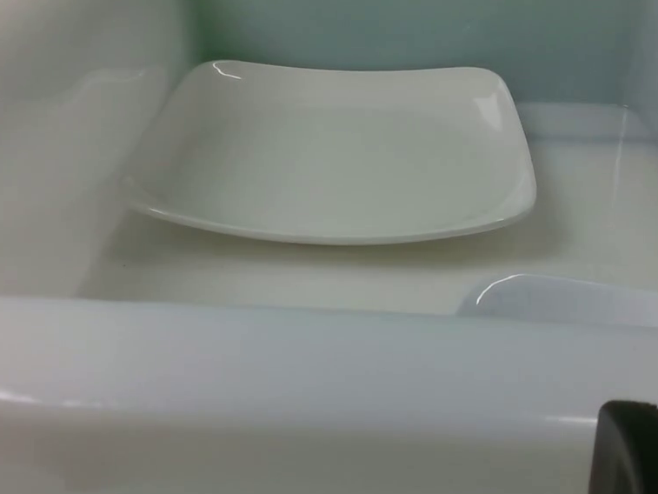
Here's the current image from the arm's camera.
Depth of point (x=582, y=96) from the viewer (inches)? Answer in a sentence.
It's about 23.4 inches away.
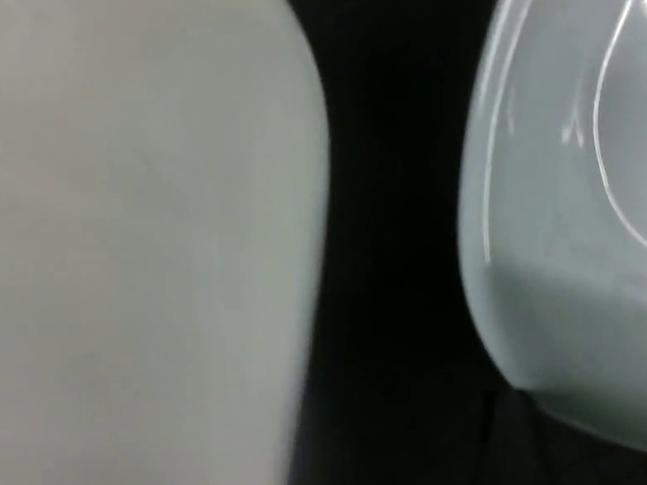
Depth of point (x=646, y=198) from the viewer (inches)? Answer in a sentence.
It's about 5.5 inches away.
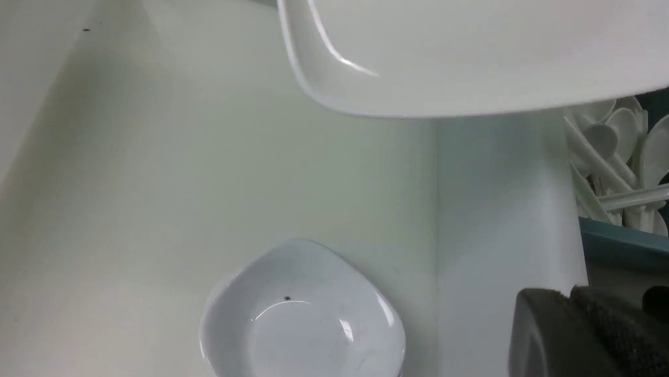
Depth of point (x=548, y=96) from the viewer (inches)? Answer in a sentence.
It's about 10.5 inches away.
